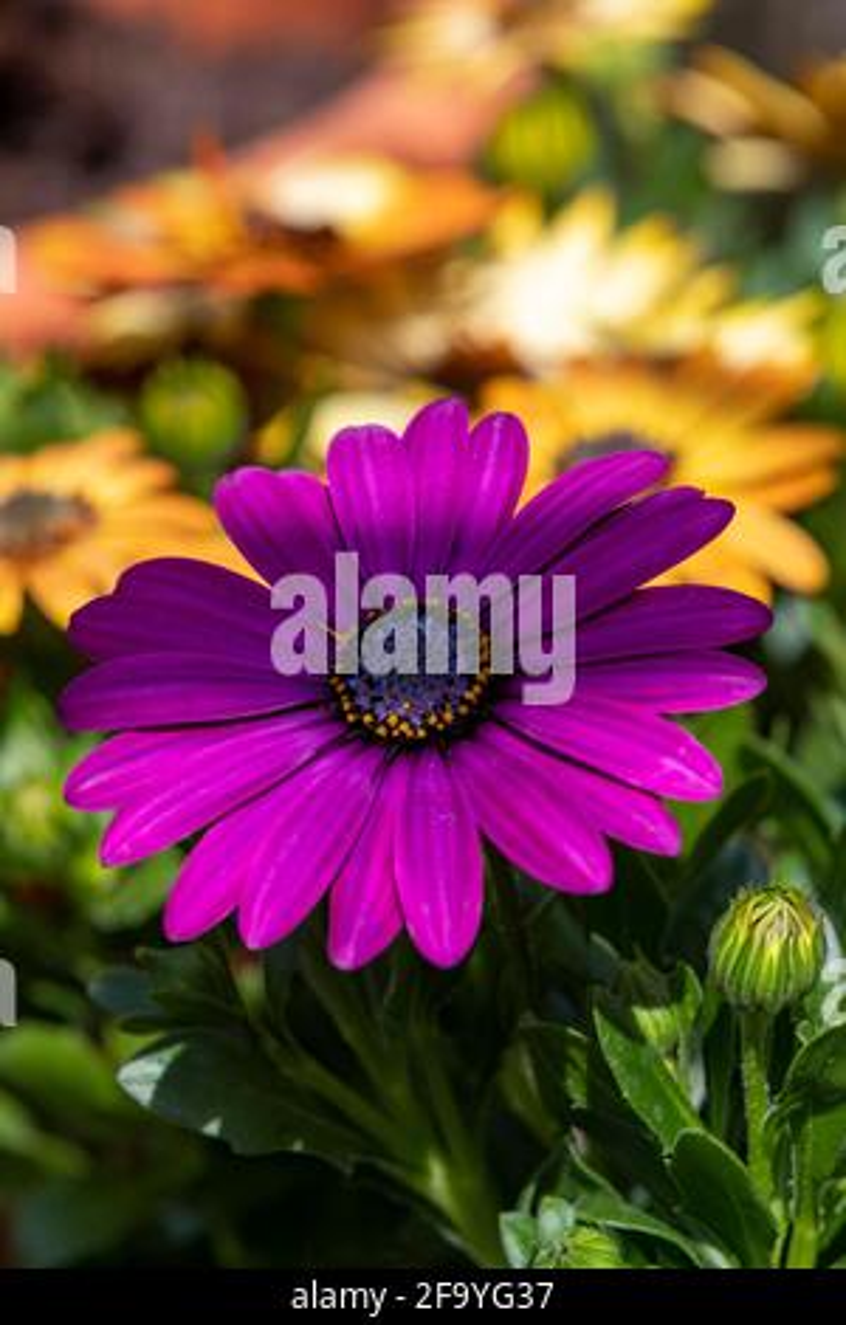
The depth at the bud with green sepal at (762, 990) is 301 millimetres.
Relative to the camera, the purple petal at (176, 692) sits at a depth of 315 millimetres.
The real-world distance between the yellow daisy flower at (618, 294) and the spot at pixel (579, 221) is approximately 18 millimetres.
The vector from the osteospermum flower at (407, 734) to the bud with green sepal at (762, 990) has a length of 40 millimetres.
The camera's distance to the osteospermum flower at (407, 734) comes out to 316 millimetres.
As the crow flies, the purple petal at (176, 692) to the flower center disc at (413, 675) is 21 millimetres.
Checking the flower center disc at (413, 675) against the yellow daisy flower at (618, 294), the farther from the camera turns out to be the yellow daisy flower.
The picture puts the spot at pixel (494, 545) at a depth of 331 millimetres.
